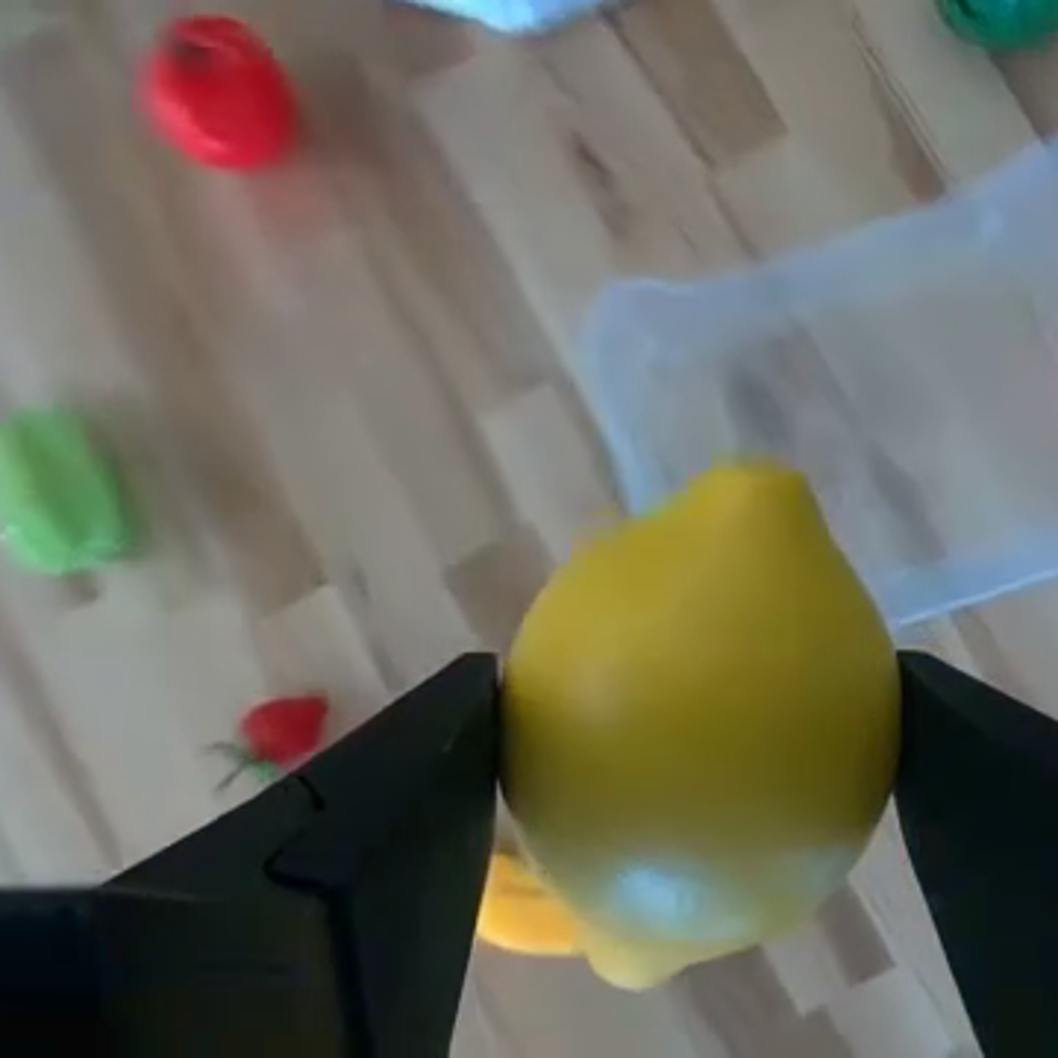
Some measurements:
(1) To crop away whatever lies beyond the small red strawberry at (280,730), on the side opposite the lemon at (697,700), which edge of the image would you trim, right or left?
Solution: left
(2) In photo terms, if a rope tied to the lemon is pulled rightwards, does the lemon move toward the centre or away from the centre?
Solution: away from the centre
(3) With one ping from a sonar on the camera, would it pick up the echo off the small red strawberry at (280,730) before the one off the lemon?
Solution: no
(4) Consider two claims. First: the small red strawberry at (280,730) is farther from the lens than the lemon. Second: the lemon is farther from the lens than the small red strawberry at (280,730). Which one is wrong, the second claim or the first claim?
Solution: the second claim
